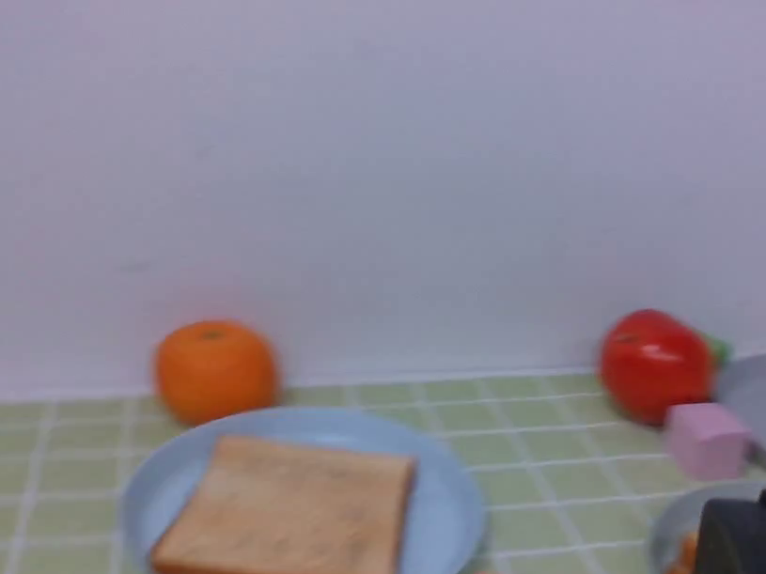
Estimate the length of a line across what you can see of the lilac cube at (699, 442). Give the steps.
True span ~ 5.1 cm
Opposite edges: (664, 442), (748, 442)
Apparent span = 748 - 664 = 84 px
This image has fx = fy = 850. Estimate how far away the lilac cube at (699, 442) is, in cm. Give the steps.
Depth = focal length * true span / apparent span = 850 * 5.1 / 84 = 51.6 cm
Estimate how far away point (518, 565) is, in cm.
43.4
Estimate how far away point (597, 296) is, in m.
0.630
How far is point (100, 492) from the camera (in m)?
0.458
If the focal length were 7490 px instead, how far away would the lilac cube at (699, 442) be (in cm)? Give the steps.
Depth = focal length * true span / apparent span = 7490 * 5.1 / 84 = 454.8 cm
